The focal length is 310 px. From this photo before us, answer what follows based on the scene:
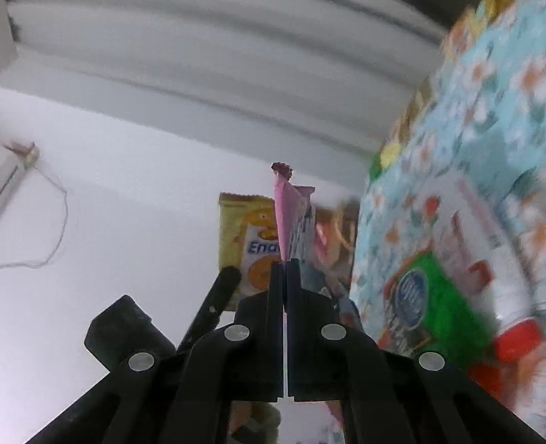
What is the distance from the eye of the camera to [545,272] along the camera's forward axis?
155 mm

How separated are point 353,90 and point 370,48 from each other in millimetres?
223

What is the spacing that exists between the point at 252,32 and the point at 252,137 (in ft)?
1.677

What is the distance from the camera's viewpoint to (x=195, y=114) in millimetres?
1470

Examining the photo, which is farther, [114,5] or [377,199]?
[114,5]

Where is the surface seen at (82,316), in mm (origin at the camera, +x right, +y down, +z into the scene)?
(-1072, 548, 1466)

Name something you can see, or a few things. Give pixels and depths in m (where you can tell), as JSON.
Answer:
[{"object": "yellow wrapper", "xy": [248, 242]}, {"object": "pink bag", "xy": [288, 212]}, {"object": "green packet", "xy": [437, 308]}, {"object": "red cap", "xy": [519, 340], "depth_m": 0.152}]

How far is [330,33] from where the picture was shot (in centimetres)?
105.1

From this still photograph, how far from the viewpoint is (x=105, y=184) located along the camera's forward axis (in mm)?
1703

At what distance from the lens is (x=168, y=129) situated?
144.1cm

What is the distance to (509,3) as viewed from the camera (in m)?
0.217

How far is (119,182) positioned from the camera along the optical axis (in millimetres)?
1668

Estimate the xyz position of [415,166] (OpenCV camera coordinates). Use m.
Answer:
(0.217, -0.082, 0.436)

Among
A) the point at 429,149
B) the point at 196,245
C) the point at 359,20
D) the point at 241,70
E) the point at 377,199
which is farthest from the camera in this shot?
the point at 196,245

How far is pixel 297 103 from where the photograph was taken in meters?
1.387

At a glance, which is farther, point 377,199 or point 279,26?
point 279,26

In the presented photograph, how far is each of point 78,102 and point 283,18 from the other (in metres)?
1.220

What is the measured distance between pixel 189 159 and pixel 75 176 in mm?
865
